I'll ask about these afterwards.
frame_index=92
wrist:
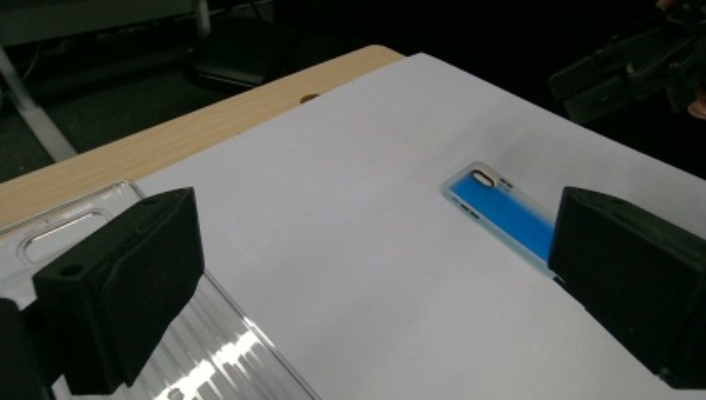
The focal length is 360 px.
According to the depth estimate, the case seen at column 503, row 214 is 38.8 cm from the camera.
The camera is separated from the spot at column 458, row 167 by 43.4 cm.
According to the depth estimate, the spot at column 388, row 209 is 37.3 cm from the camera.
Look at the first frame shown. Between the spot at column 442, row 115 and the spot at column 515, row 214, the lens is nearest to the spot at column 515, row 214.
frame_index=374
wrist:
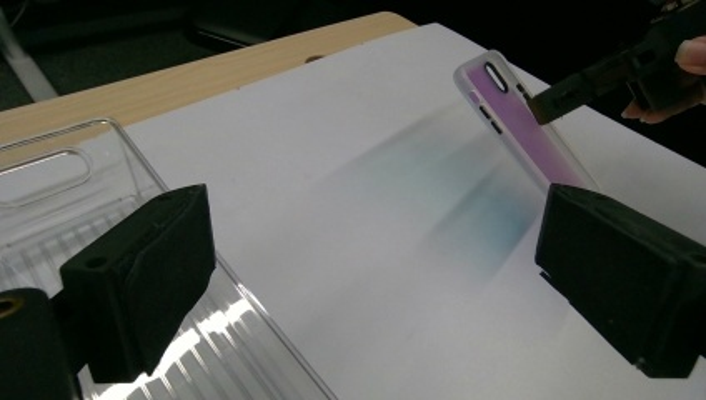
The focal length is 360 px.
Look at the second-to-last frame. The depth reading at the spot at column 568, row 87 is 33.9 cm.
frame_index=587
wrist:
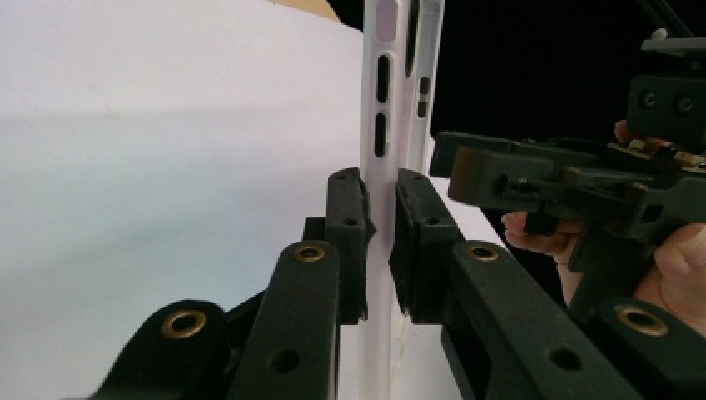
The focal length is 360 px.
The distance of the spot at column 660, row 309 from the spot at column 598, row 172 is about 10.3 cm.
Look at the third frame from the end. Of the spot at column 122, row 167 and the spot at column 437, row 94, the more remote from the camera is the spot at column 437, row 94.
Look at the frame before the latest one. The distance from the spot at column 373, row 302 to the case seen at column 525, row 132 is 16.5 cm.
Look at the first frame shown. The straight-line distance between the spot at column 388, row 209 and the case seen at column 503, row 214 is 12.6 cm.
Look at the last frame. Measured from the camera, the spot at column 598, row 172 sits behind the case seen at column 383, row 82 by 5.3 cm.
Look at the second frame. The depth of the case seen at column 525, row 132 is 26.2 cm.
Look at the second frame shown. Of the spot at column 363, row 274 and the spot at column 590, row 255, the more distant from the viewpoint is the spot at column 363, row 274.
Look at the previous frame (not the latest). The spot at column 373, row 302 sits 26.3 cm from the camera.
